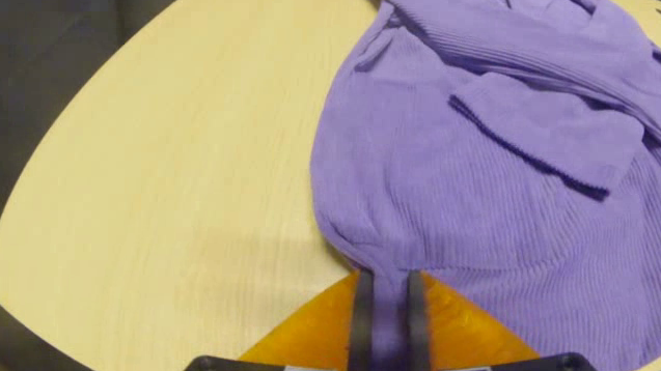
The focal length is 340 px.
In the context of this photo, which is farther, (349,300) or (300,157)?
(300,157)

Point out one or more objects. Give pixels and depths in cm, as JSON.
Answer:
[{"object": "pale wooden table", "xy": [183, 178], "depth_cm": 22.6}, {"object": "purple ribbed knit garment", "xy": [515, 178], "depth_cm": 17.6}]

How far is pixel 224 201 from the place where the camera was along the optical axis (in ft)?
0.690

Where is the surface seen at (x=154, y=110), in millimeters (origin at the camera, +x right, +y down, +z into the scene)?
(-173, -74, 281)

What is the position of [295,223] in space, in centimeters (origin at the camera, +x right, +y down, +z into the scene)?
(-2.1, 2.6, 19.5)

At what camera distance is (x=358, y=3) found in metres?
0.376

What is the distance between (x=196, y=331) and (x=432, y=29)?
0.334 metres

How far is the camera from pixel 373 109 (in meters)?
0.233

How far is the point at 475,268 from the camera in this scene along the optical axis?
152 millimetres

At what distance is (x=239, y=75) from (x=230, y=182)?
14.1 centimetres

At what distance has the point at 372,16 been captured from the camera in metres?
0.348

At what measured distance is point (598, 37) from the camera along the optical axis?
26.7 cm

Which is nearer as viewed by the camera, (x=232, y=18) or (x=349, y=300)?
(x=349, y=300)

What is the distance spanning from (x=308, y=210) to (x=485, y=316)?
0.123m

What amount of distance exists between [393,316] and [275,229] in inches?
3.70

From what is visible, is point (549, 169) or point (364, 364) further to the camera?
point (549, 169)

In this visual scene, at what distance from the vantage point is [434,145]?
20.4 centimetres

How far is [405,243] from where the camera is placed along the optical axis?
0.549 feet
